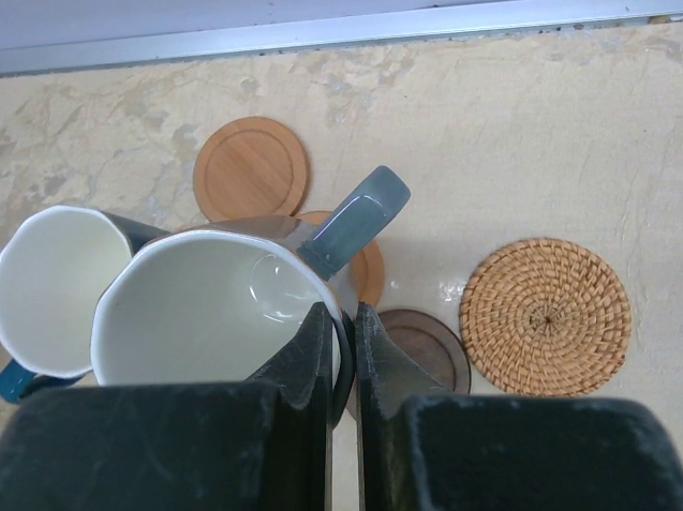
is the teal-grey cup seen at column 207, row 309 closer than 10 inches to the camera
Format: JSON {"value": true}
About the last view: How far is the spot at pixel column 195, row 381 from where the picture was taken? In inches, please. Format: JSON {"value_in": 6.4}
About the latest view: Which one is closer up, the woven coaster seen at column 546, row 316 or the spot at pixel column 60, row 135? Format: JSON {"value": "woven coaster seen at column 546, row 316"}
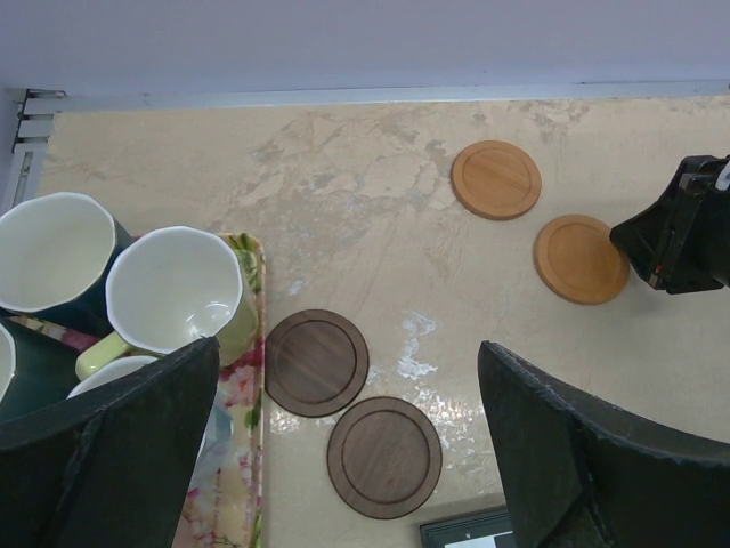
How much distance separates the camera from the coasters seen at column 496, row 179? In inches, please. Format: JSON {"value_in": 17.4}
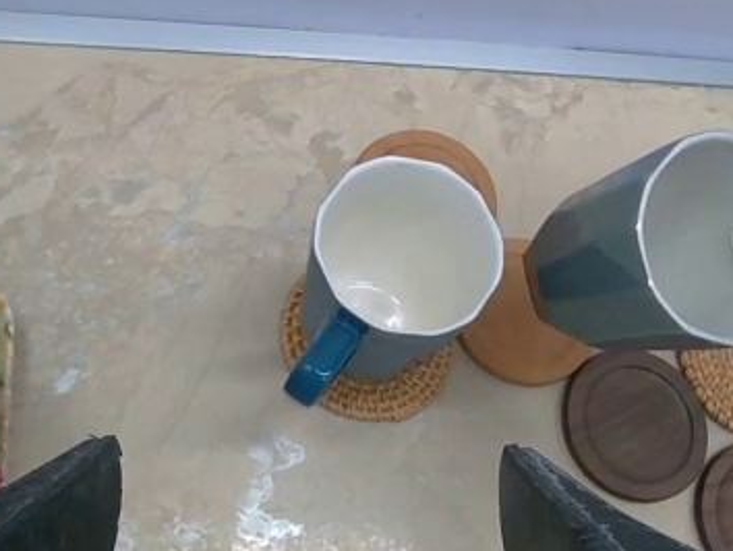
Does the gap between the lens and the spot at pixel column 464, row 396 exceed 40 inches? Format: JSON {"value": false}
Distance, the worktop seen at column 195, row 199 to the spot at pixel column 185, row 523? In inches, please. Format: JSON {"value_in": 7.1}
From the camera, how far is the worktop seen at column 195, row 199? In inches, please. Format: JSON {"value_in": 18.3}
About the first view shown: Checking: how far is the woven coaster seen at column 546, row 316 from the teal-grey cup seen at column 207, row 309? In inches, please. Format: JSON {"value_in": 8.5}
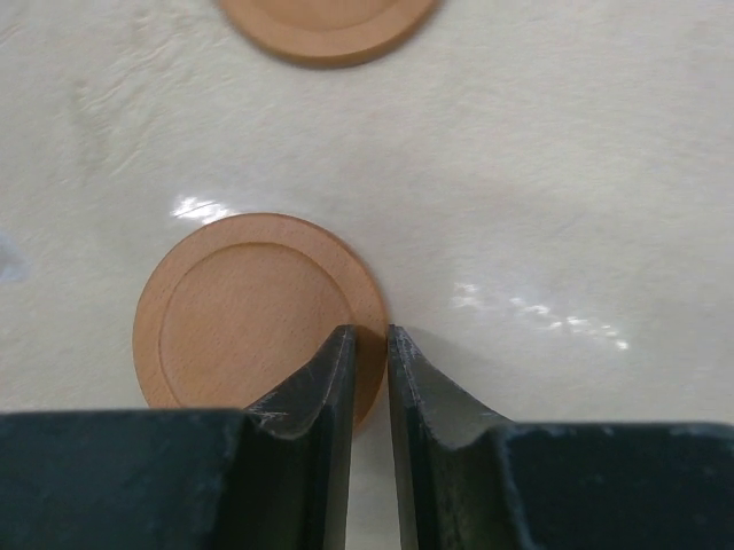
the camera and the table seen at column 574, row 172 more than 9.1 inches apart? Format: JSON {"value": false}
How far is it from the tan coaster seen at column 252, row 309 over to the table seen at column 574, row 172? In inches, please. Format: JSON {"value_in": 4.7}
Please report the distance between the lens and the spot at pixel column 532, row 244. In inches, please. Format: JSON {"value_in": 6.1}
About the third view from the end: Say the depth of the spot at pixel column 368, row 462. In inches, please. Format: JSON {"value_in": 13.5}
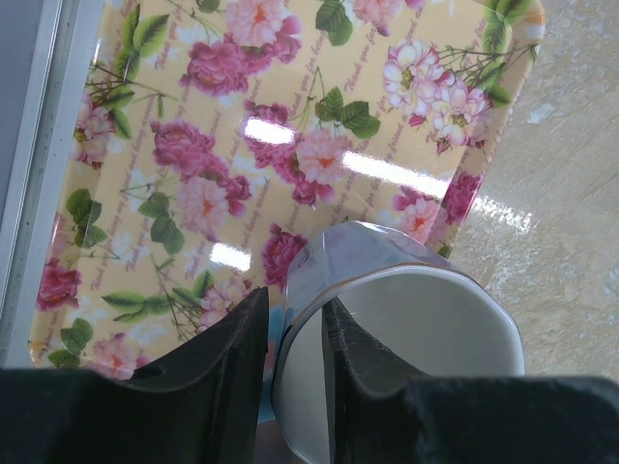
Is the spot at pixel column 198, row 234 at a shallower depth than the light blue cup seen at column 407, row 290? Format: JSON {"value": false}
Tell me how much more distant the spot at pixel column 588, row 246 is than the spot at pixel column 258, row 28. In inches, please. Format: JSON {"value_in": 1.4}
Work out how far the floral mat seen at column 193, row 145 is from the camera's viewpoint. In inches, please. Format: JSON {"value_in": 8.3}
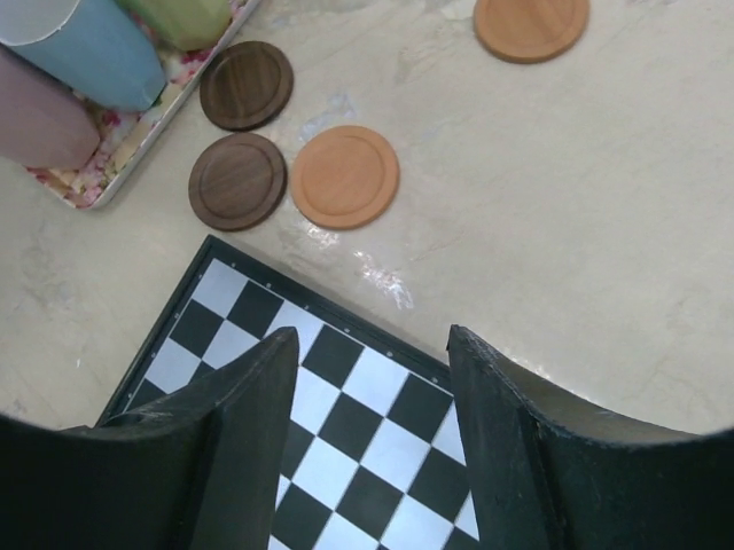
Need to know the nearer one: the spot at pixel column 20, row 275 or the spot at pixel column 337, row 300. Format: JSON {"value": "spot at pixel column 337, row 300"}
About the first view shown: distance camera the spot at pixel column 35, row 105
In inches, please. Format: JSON {"value_in": 14.2}
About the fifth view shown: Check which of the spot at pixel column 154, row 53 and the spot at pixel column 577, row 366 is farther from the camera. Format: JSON {"value": "spot at pixel column 577, row 366"}
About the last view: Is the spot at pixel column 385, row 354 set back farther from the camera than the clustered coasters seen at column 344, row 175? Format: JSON {"value": false}
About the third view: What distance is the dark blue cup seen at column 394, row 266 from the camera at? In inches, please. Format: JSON {"value_in": 16.4}
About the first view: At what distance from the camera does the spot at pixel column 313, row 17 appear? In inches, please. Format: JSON {"value_in": 13.1}
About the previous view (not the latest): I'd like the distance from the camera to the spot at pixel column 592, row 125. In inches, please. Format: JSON {"value_in": 8.6}
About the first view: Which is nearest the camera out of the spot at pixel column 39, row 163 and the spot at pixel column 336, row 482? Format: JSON {"value": "spot at pixel column 336, row 482"}
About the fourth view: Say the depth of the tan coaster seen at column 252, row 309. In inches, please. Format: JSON {"value_in": 6.1}
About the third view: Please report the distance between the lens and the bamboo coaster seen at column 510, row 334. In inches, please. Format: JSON {"value_in": 18.4}
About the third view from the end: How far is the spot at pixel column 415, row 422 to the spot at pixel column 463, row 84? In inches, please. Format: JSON {"value_in": 4.9}
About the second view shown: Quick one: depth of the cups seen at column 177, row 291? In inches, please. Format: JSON {"value_in": 12.9}
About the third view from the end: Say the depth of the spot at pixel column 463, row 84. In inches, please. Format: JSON {"value_in": 6.1}
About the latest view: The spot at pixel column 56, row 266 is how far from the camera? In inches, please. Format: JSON {"value_in": 16.1}
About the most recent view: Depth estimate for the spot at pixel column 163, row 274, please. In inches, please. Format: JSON {"value_in": 15.2}
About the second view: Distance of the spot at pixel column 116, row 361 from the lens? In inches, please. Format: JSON {"value_in": 9.8}
